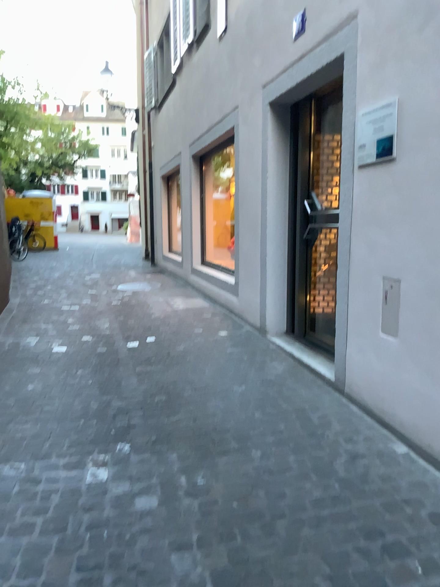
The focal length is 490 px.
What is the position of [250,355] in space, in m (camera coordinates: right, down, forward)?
(0.26, 0.57, 4.09)

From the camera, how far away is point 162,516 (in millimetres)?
2018

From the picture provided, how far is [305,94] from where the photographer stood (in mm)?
3730

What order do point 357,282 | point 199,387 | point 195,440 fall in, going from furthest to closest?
point 199,387 > point 357,282 > point 195,440

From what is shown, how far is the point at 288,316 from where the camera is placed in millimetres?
4383

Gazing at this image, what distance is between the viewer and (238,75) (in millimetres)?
4715

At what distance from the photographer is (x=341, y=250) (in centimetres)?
290

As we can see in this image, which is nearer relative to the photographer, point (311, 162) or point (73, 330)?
point (311, 162)

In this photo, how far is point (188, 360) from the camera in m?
4.03

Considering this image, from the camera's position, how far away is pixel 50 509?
206cm

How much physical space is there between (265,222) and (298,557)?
121 inches

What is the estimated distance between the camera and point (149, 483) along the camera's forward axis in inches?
88.3

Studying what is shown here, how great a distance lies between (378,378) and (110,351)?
2439 millimetres

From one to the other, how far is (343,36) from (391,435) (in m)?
2.33

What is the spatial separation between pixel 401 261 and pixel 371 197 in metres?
0.45

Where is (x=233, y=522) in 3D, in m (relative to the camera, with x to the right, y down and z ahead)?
(0.06, 0.95, 1.96)

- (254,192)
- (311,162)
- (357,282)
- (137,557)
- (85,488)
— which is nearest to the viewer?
(137,557)

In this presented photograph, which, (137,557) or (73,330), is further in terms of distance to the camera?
(73,330)

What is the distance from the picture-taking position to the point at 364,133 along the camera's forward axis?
2.73m

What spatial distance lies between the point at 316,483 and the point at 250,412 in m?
0.80

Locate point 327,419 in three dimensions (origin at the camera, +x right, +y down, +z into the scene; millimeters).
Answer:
(630, 768, 2830)

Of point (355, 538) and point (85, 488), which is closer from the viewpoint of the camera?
point (355, 538)

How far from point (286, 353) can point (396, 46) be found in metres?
2.44
